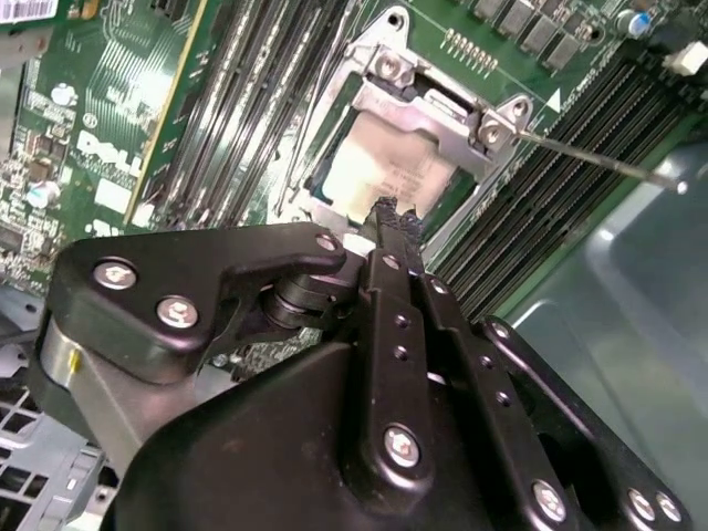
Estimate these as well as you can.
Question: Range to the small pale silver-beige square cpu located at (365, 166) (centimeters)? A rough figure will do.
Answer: Approximately 17 cm.

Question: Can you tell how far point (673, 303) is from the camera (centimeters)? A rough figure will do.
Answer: Maybe 15 cm.

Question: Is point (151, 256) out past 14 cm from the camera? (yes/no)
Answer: No

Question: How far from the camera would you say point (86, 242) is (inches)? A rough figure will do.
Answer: Somewhere near 3 in.

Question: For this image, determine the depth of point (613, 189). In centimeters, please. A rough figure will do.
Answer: Approximately 18 cm.

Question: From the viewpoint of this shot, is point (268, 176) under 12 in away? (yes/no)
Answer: Yes

